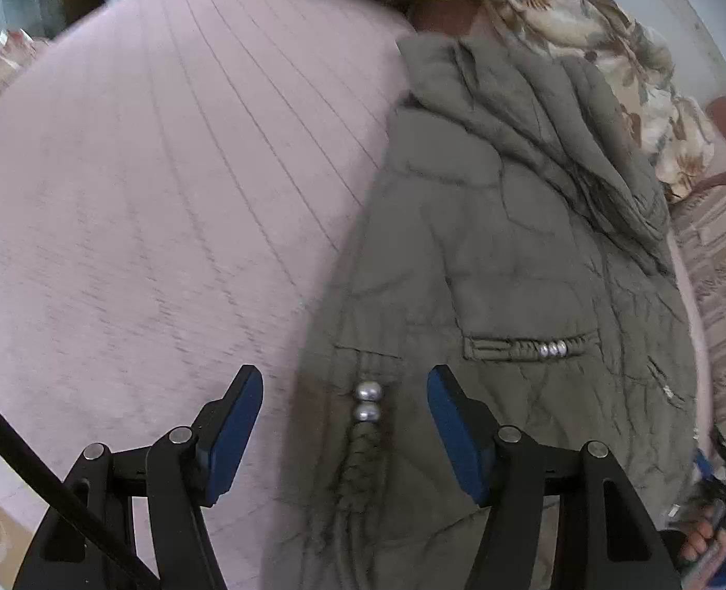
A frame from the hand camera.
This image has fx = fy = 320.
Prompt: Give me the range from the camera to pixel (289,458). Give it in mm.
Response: About 136 mm from the camera.

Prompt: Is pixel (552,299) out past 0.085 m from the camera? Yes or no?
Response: yes

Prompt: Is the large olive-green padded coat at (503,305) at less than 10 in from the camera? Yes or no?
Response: yes

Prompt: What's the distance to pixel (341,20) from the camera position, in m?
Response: Maybe 0.323 m.

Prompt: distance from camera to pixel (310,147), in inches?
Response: Its depth is about 8.3 in.

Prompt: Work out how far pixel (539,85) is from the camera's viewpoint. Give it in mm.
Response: Approximately 233 mm.

